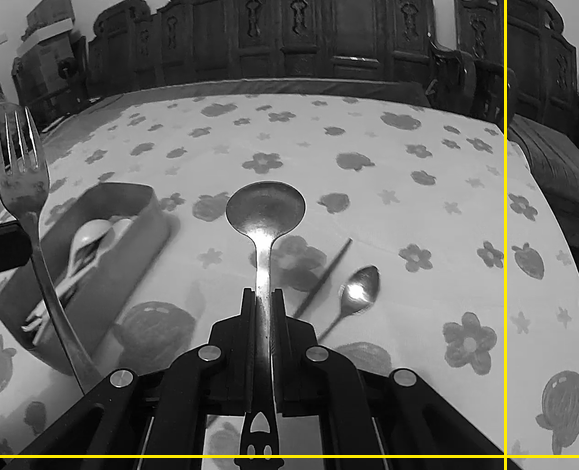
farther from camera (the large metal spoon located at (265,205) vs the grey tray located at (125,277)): grey tray
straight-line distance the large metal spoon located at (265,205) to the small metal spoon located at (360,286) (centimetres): 11
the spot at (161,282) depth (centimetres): 25
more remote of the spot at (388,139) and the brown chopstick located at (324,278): spot at (388,139)
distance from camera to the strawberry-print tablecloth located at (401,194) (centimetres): 32
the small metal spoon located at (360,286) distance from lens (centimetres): 22
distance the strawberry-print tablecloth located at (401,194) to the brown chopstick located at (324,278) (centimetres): 16
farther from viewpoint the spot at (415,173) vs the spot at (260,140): spot at (260,140)
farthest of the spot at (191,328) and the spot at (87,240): spot at (87,240)
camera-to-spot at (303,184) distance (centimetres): 35
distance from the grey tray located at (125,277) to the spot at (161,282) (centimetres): 4
